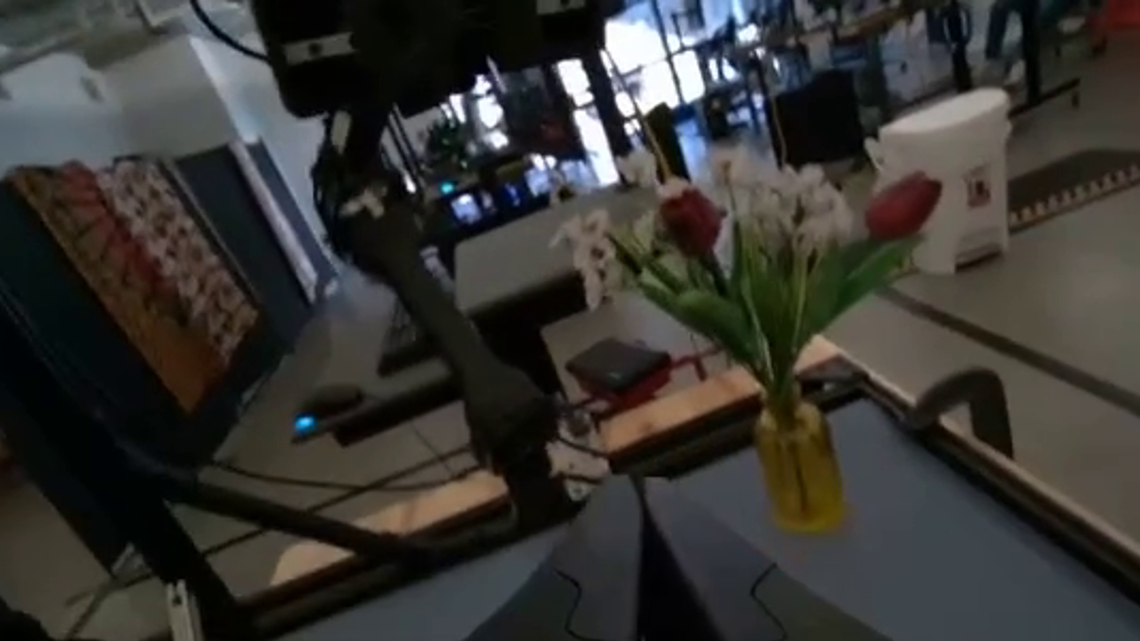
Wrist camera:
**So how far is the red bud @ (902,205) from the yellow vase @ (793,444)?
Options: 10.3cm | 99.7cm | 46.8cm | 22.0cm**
22.0cm

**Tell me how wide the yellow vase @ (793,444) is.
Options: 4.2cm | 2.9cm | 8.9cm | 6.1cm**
6.1cm

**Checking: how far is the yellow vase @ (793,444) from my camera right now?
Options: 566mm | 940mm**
566mm

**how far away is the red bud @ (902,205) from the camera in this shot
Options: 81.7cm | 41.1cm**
41.1cm

